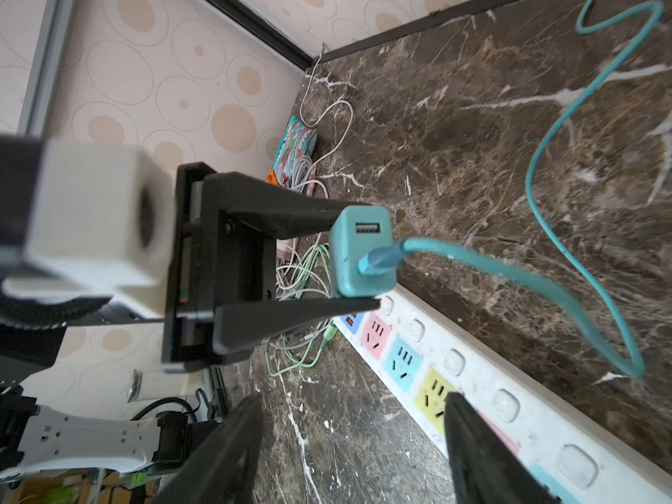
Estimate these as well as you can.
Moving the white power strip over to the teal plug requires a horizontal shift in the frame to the left.
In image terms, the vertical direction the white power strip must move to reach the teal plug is up.
